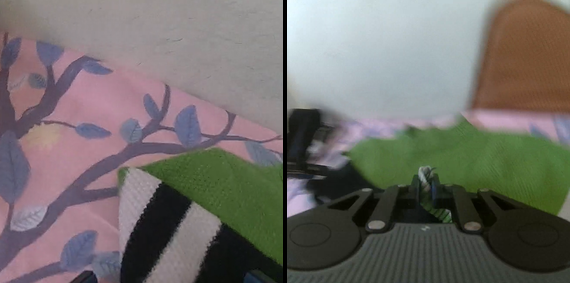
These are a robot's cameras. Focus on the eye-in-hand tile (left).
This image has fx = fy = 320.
distance from the point at (211,213) to the point at (34,226)?
a: 10.7 centimetres
b: 17.1 centimetres
a: 10.7 centimetres
Depth reading at the point at (187,1)?
a: 24.6 centimetres
b: 5.5 centimetres
c: 11.6 centimetres
a: 24.6 centimetres
Find the depth of the point at (156,93).
a: 28.3 centimetres
b: 43.6 centimetres
a: 28.3 centimetres
Which would the camera see as farther away: the point at (198,83) or the point at (211,213)?
a: the point at (198,83)
b: the point at (211,213)
a: the point at (198,83)
